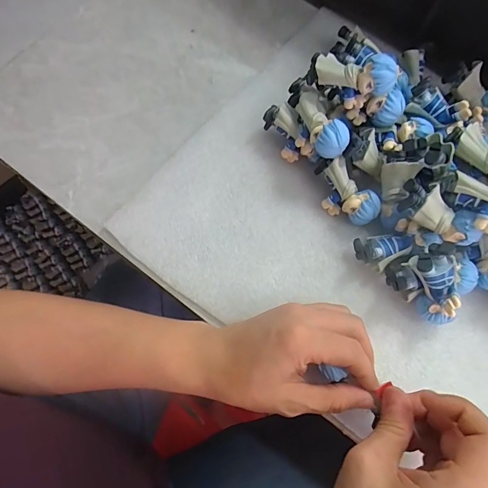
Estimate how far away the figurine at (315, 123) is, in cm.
30.1
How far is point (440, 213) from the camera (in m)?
0.26
